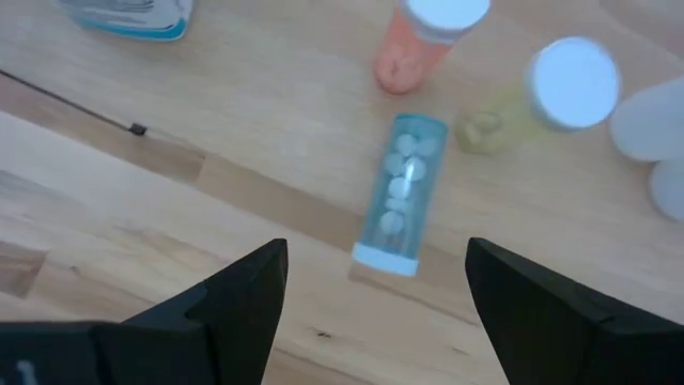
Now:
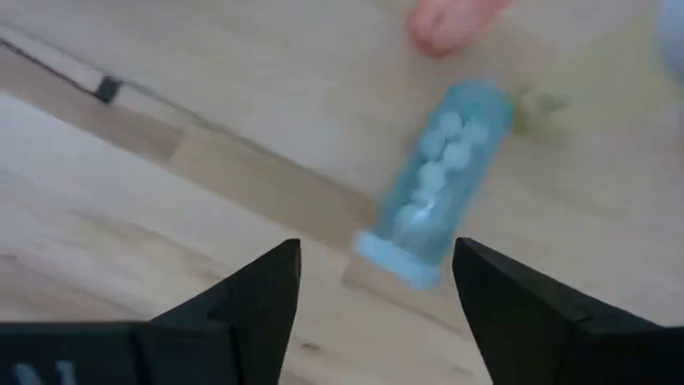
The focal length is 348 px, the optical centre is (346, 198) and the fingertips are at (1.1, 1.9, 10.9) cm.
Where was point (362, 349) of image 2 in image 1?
[372, 336]
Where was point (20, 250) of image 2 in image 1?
[83, 263]
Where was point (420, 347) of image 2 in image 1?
[420, 331]
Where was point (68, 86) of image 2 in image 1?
[107, 124]
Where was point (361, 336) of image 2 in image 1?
[370, 325]
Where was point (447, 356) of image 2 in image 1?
[444, 338]
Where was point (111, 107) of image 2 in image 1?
[145, 138]
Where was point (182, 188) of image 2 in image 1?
[207, 204]
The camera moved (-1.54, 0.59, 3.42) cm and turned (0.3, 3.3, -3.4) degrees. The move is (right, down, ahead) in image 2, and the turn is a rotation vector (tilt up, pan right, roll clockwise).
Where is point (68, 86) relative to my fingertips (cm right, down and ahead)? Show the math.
Same point in image 1: (107, 124)
Lens distortion: small
With the camera's turn undone = (107, 124) rotated by (-0.3, -3.3, 3.4) degrees = (82, 108)
Parallax in y = 108 - 86 = 22 px
Pixels from centre = 108 - 198 = -90 px
Depth = (focal length * move down - pixels from centre * move ahead) / parallax = (348 * 0.59 - (-90) * 3.42) / 22 = (205.32 - (-307.8)) / 22 = 513.12 / 22 = 23.3 cm
Right of the camera: about -18.9 cm
Down from the camera: about -7.6 cm
Offset = (right, down, depth) - fingertips = (-18.9, -7.6, 23.3) - (1.1, 1.9, 10.9) = (-20.0, -9.5, 12.4) cm
If I closed now, would that point be between the fingertips? no
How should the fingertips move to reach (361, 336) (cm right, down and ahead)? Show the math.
Same point in image 1: (370, 325)
Lens distortion: small
With the camera's turn undone = (370, 325) rotated by (-0.3, -3.3, 3.4) degrees = (342, 327)
Parallax in x = 342 - 361 = -19 px
Pixels from centre = 342 - 346 = -4 px
Depth = (focal length * move right - pixels from centre * move ahead) / parallax = (348 * (-1.54) - (-4) * 3.42) / (-19) = (-535.92 - (-13.68)) / (-19) = -522.24 / (-19) = 27.5 cm
Right of the camera = (x - centre x) * depth / focal length = (361 - 346) * 27.5 / 348 = 1.2 cm
Down from the camera = (y - centre y) * depth / focal length = (336 - 198) * 27.5 / 348 = 10.9 cm
Offset = (right, down, depth) - fingertips = (1.2, 10.9, 27.5) - (1.1, 1.9, 10.9) = (0.1, 9.0, 16.6) cm
If I closed now, would that point be between the fingertips? no
